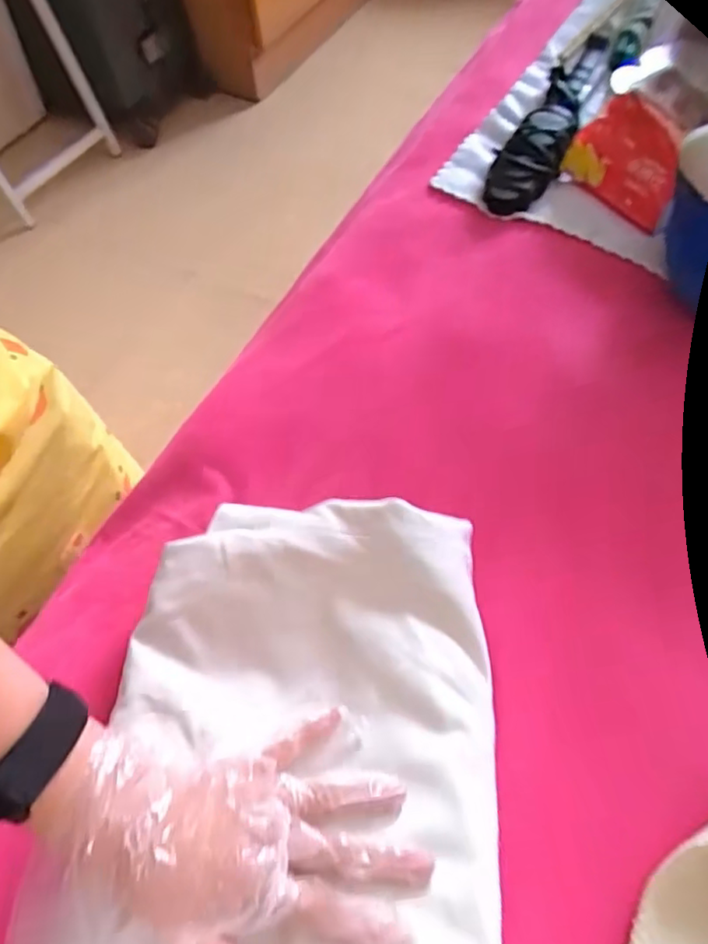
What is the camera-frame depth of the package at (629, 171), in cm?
54.8
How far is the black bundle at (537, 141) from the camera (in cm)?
60.5
